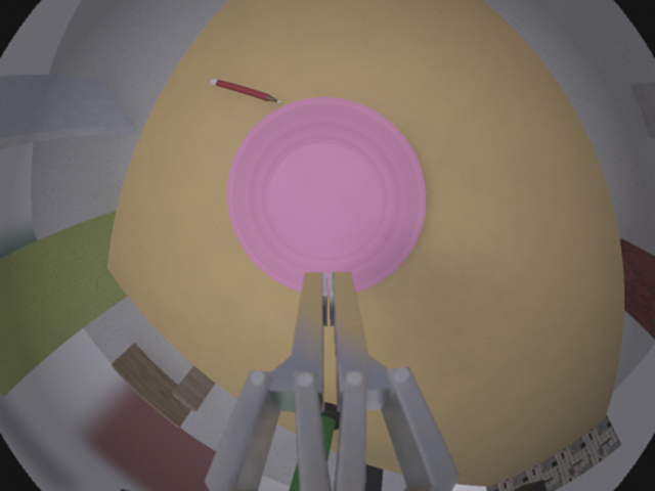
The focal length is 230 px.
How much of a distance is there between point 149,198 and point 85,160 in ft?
6.528

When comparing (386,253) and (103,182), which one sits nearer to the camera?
(386,253)

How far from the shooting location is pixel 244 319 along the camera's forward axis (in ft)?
1.041

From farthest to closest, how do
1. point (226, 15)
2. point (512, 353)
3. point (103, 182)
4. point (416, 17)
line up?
point (103, 182) → point (512, 353) → point (226, 15) → point (416, 17)

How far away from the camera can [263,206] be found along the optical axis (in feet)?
0.805

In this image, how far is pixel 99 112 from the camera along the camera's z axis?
71.4 cm

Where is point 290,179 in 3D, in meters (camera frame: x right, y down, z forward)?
(-0.038, -0.068, 0.233)

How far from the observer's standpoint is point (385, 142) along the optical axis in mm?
195

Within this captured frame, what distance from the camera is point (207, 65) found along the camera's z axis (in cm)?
20.3

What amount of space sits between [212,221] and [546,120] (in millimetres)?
427

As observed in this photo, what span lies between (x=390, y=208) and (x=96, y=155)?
206.2 centimetres

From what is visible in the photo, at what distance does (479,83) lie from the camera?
165 millimetres

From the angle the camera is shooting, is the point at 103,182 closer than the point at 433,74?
No

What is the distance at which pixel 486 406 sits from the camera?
0.310 m

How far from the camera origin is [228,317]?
12.70 inches

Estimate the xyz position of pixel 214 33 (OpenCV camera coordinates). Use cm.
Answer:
(-14.3, -26.9, 18.5)

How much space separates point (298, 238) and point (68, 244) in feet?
4.797
